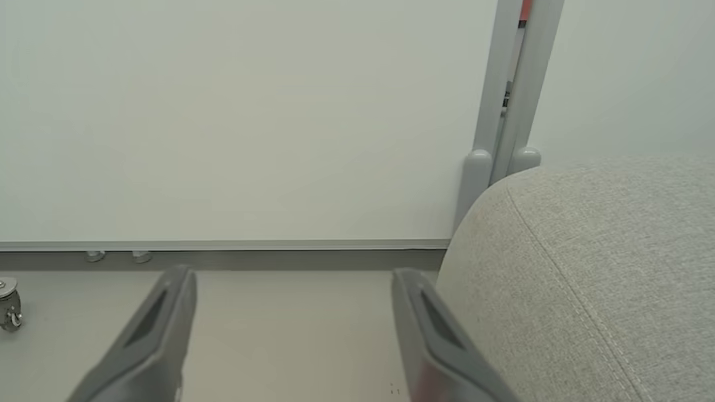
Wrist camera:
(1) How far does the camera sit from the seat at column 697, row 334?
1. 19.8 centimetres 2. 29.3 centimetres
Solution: 2
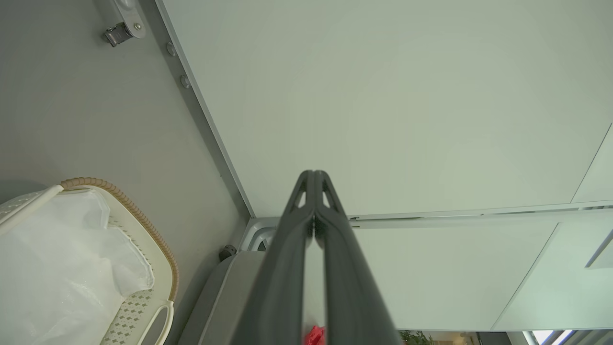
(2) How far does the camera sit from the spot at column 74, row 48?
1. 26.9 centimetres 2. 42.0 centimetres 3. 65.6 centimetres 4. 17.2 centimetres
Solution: 2
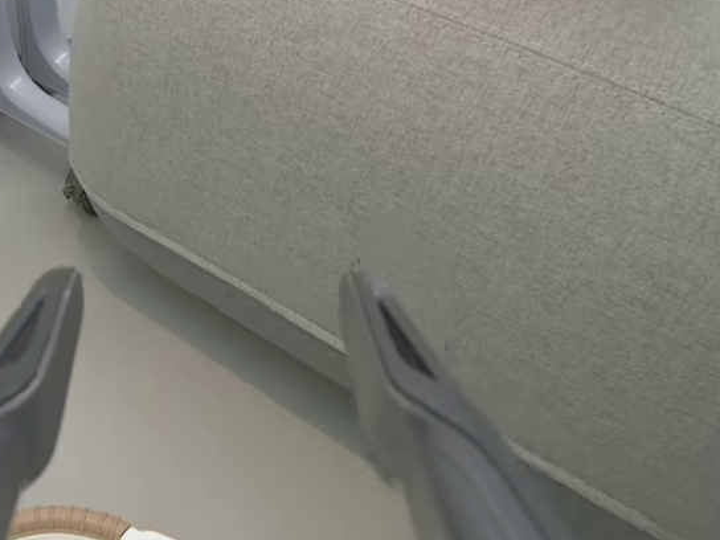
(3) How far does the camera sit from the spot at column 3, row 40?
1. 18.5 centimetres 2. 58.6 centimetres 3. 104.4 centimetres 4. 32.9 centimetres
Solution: 2
